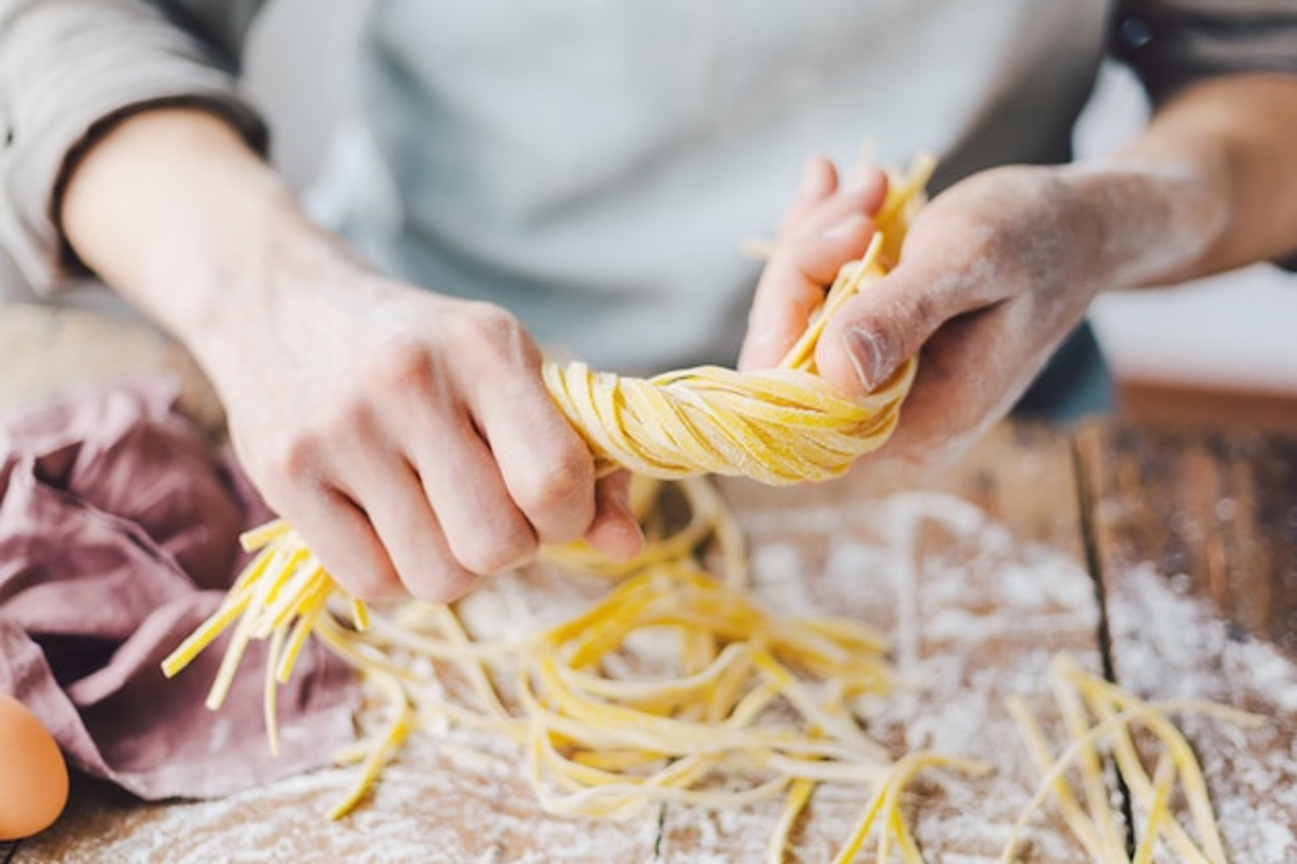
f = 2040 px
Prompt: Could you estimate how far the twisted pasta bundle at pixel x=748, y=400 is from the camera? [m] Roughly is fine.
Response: Around 0.61 m.

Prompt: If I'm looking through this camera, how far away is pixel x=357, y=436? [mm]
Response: The depth is 619 mm.

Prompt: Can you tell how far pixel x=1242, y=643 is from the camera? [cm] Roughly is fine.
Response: I'd say 73 cm.

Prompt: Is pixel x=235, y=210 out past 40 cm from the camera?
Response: yes

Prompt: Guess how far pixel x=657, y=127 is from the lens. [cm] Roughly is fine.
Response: Somewhere near 84 cm.

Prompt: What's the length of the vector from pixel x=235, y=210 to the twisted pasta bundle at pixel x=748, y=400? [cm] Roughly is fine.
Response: About 20 cm apart.

